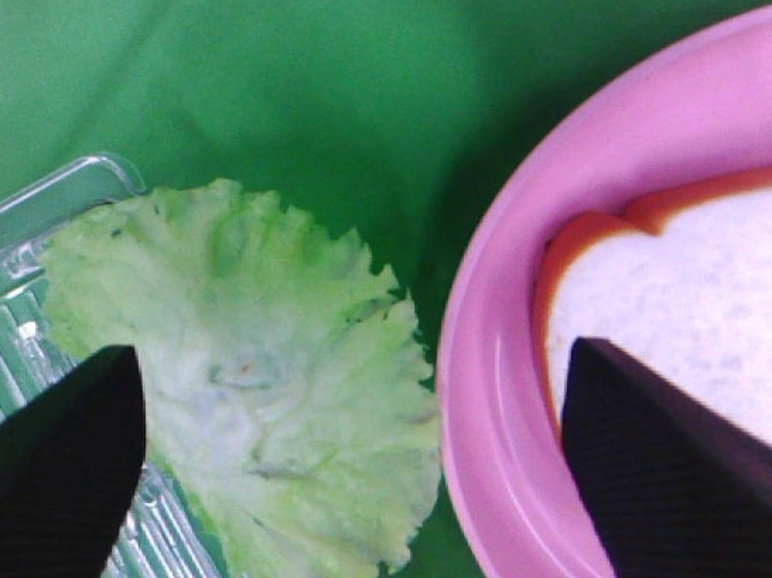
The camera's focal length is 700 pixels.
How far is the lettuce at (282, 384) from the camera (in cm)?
16.9
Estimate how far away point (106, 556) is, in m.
0.105
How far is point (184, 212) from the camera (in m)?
0.166
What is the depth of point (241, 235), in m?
0.167
